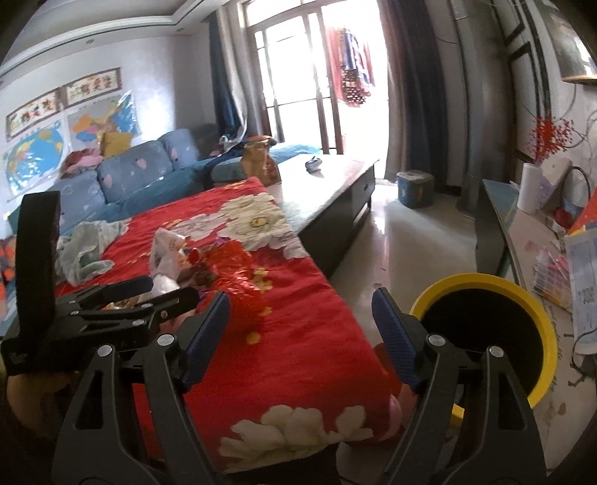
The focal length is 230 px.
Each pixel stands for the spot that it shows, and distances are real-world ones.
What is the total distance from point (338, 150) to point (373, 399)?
263.8 centimetres

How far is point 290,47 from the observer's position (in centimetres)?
205.1

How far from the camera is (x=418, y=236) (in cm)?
135.1

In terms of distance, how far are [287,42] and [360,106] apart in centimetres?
126.2

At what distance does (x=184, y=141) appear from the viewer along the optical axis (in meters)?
2.626

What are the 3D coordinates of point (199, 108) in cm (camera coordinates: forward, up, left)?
(292.3, 200.9, 154.0)

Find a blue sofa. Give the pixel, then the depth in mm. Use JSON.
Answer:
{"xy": [123, 179], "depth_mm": 1984}

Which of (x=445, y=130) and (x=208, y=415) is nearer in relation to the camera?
(x=208, y=415)

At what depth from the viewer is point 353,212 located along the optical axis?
49.81 inches

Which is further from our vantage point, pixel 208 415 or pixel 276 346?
pixel 276 346

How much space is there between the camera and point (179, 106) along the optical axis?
2.666 metres

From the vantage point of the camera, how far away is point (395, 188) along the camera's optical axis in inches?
81.09

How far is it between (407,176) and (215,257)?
5.770 feet

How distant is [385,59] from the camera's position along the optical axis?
1.436 m

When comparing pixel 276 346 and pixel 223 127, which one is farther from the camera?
pixel 223 127

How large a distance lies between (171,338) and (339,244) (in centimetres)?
112.6

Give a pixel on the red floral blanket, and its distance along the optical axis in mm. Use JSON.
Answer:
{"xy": [291, 336], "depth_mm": 222}

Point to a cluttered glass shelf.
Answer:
[522,231]

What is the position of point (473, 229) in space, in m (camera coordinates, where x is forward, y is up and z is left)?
(1.281, 0.055, -1.239)

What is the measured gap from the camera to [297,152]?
2.068 meters
